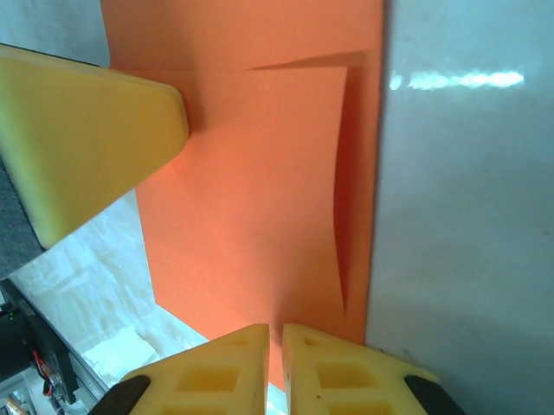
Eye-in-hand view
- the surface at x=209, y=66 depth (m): 0.082
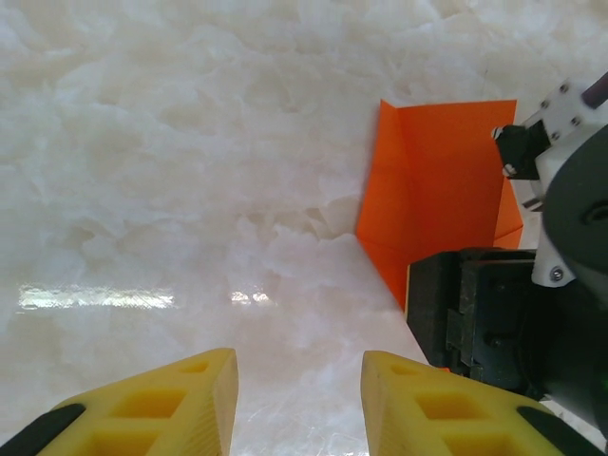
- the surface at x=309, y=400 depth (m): 0.218
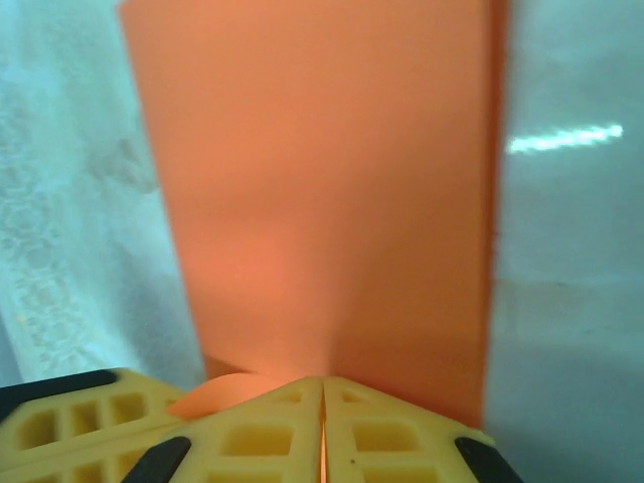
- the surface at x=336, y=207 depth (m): 0.078
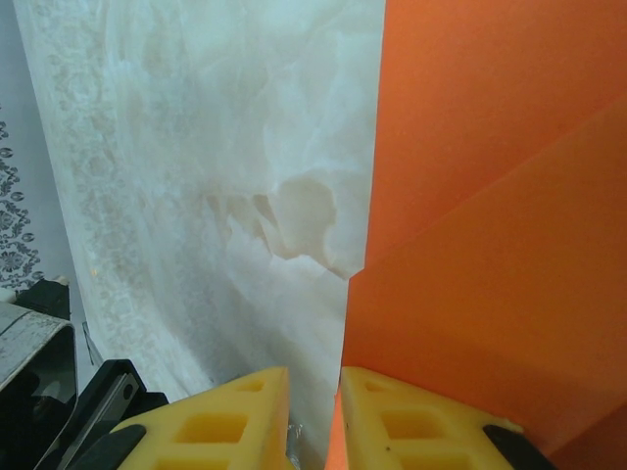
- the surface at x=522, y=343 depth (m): 0.063
